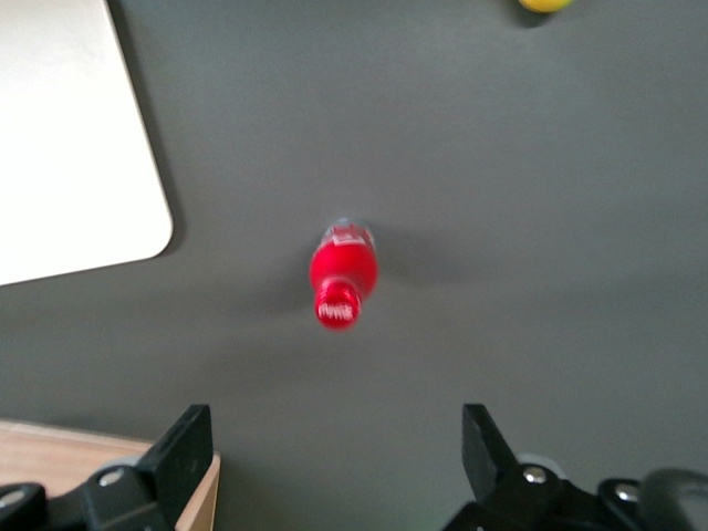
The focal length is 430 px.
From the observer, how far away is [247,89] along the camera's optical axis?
381 mm

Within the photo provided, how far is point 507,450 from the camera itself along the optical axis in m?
0.108

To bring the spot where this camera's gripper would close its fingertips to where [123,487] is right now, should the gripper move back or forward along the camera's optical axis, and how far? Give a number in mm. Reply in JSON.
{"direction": "back", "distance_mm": 59}

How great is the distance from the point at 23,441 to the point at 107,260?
22.8 centimetres

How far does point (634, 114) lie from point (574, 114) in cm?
5.6

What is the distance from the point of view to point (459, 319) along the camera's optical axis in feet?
1.440

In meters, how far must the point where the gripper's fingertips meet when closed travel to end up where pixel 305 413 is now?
0.336

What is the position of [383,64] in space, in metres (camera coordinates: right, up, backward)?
(0.022, 0.180, -0.378)

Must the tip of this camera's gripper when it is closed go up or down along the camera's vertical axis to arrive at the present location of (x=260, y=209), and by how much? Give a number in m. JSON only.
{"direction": "up", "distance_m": 0.107}

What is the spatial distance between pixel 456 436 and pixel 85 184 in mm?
460

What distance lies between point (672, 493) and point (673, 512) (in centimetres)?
3.5

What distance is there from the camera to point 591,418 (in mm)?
471

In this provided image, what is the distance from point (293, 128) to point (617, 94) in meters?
0.298

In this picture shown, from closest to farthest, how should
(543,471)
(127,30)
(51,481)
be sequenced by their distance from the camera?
(543,471)
(127,30)
(51,481)

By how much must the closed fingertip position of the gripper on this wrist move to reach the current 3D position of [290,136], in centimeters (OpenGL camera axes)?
(-5.3, 17.3, -23.7)

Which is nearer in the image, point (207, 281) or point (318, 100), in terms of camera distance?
point (318, 100)

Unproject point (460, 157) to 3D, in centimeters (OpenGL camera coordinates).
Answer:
(9.5, 10.2, -39.9)

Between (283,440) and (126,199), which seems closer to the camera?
(126,199)

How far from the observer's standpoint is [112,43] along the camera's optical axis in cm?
36.7

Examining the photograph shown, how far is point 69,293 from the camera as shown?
42.5cm

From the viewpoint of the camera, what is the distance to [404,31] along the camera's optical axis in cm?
37.2

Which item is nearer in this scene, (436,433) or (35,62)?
(35,62)

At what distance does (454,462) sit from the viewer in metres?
0.485

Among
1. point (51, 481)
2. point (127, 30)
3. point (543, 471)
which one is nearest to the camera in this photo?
point (543, 471)

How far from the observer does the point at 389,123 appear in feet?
1.281

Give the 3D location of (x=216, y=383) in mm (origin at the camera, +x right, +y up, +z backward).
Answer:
(-153, -126, -457)

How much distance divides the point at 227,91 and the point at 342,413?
34.6 cm
